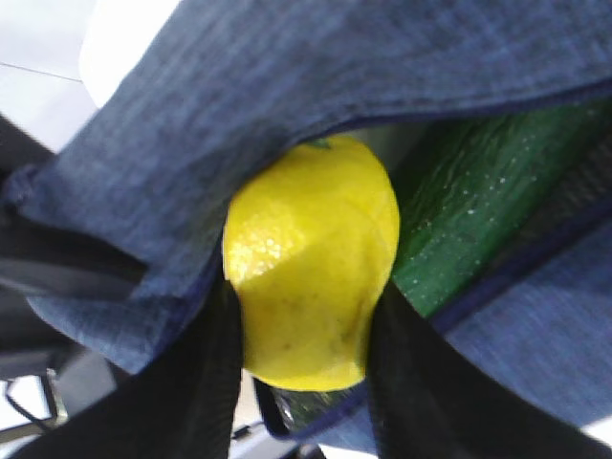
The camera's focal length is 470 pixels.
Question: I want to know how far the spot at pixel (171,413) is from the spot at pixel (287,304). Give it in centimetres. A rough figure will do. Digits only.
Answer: 5

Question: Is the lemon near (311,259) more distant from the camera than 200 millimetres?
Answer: No

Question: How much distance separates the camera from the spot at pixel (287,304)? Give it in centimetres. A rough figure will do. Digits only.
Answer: 11

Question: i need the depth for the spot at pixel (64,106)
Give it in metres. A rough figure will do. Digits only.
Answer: 1.12

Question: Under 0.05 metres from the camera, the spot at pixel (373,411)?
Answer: No

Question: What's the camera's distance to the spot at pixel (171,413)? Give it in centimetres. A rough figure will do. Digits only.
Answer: 7

